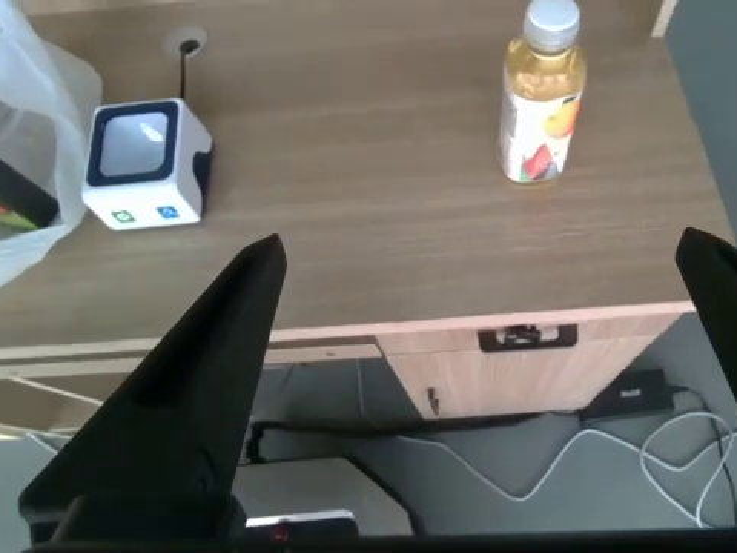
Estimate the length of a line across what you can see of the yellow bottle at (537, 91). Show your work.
Physical span ≈ 6.5 cm
Opposite edges: (505, 89), (583, 94)
Span in the image = √((583 − 505)² + (94 − 89)²) = 78 px
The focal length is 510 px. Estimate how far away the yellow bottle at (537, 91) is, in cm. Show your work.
Depth = focal length × physical span / span in the image = 510 × 6.5 / 78 = 42.5 cm
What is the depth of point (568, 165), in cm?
51.7
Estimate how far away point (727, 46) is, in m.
1.565
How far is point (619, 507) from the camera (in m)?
1.058
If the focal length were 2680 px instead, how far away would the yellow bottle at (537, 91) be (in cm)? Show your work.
Depth = focal length × physical span / span in the image = 2680 × 6.5 / 78 = 223.3 cm
